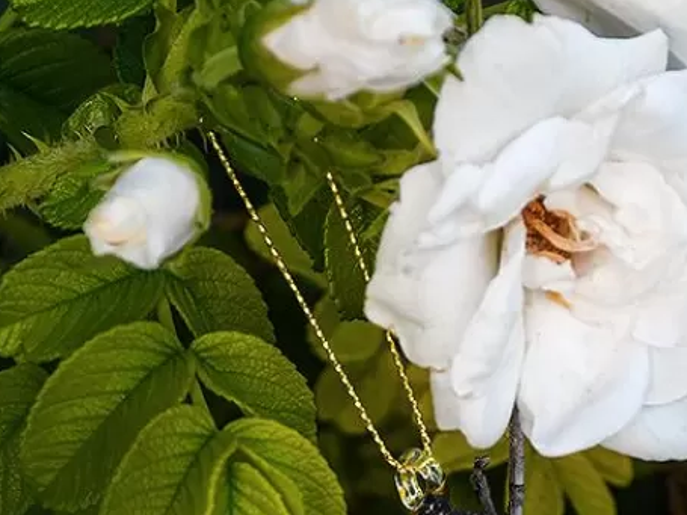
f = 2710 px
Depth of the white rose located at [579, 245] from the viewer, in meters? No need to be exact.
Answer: About 0.42 meters
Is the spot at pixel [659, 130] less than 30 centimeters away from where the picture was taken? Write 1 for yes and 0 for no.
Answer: 0
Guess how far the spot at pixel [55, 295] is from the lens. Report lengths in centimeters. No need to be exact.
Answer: About 45 centimeters
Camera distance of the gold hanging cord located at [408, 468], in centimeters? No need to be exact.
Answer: About 47 centimeters
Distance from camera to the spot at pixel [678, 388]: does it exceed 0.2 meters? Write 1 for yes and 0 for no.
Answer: 1
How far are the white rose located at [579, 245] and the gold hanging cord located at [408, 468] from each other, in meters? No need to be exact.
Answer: About 0.06 meters
